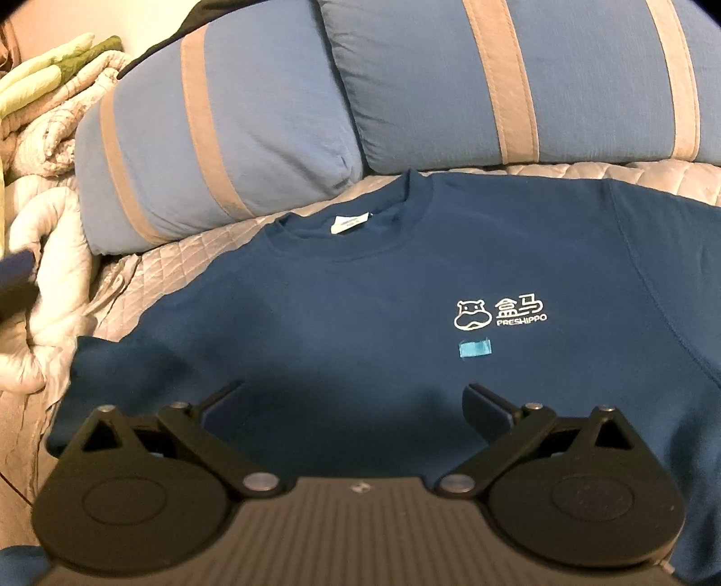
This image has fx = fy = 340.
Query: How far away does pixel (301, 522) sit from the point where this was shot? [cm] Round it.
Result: 5 cm
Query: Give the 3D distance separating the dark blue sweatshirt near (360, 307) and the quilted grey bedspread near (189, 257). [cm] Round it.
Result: 35 cm
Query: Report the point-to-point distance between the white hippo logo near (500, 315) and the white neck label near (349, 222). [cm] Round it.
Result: 17 cm
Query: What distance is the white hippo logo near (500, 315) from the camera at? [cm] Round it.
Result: 21 cm
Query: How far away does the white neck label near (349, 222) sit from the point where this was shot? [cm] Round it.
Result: 31 cm
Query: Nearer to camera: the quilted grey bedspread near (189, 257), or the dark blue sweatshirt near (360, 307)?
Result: the dark blue sweatshirt
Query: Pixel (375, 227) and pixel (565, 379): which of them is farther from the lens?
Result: pixel (375, 227)
